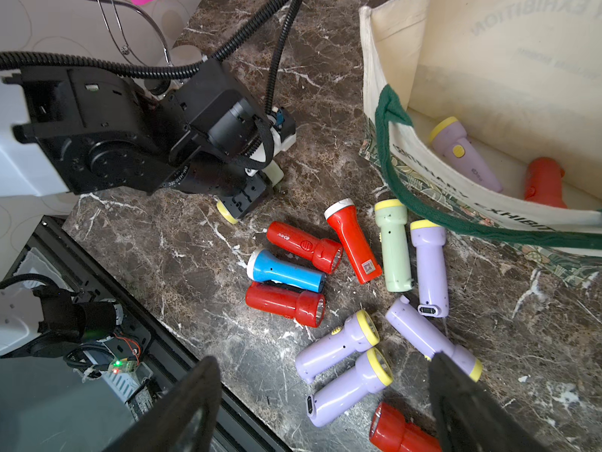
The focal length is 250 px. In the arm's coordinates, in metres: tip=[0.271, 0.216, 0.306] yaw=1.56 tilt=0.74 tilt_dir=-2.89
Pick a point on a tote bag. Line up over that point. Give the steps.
Tote bag: at (512, 78)
Where the gripper would land: (370, 312)
Error right in the image ≈ 0.181 m
Error up in the image ≈ 0.262 m
Image right, in the arm's axes = (cos(yaw), sin(yaw)) = (cos(1.56), sin(1.56)) = (0.011, 1.000)
Image up, in the arm's axes = (-sin(yaw), cos(yaw)) = (-1.000, 0.011)
Move = error right × image right + error up × image up = 0.181 × (0.011, 1.000) + 0.262 × (-1.000, 0.011) = (-0.260, 0.184) m
Target = tip + move = (0.271, 0.216) + (-0.260, 0.184) = (0.011, 0.400) m
Distance to move = √((-0.260)² + 0.184²) = 0.319 m
Lined up already (within 0.02 m)? 0.319 ≥ 0.02, so no
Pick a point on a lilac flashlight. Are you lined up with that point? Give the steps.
Lilac flashlight: at (465, 157)
Where the gripper would land: (370, 312)
Error right in the image ≈ 0.138 m
Error up in the image ≈ 0.198 m
Image right, in the arm's axes = (cos(yaw), sin(yaw)) = (cos(1.56), sin(1.56)) = (0.011, 1.000)
Image up, in the arm's axes = (-sin(yaw), cos(yaw)) = (-1.000, 0.011)
Move = error right × image right + error up × image up = 0.138 × (0.011, 1.000) + 0.198 × (-1.000, 0.011) = (-0.196, 0.140) m
Target = tip + move = (0.271, 0.216) + (-0.196, 0.140) = (0.075, 0.356) m
Distance to move = √((-0.196)² + 0.140²) = 0.241 m
Lined up (within 0.02 m)? 0.241 ≥ 0.02, so no
